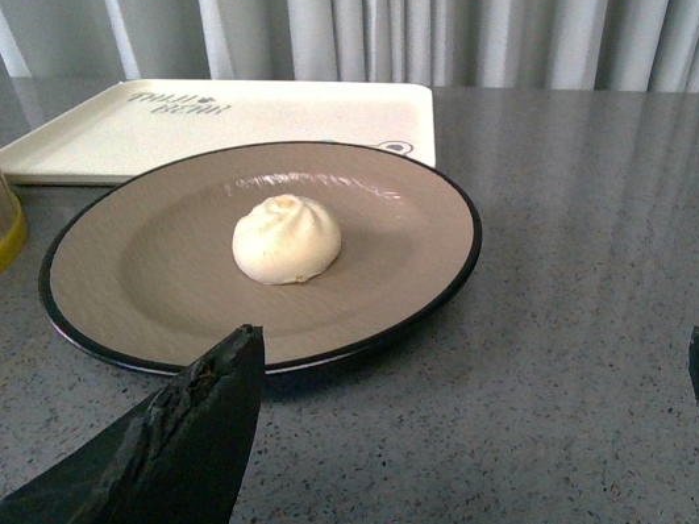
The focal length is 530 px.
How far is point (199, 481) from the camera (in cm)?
7.6
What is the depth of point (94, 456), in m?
0.068
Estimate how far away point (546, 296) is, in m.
0.316
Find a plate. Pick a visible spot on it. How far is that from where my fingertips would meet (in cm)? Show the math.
Where the fingertips would meet: pixel (463, 341), depth: about 10.0 cm
Plate: pixel (145, 288), depth: about 26.6 cm
Ahead = object depth - fingertip depth = 26.6 - 10.0 = 16.6 cm
Right of the fingertips: about -14.9 cm
Down from the fingertips: about 1.1 cm
Straight-line distance = sqrt(ahead^2 + right^2 + down^2) = sqrt(16.6^2 + (-14.9)^2 + 1.1^2) = 22.3 cm
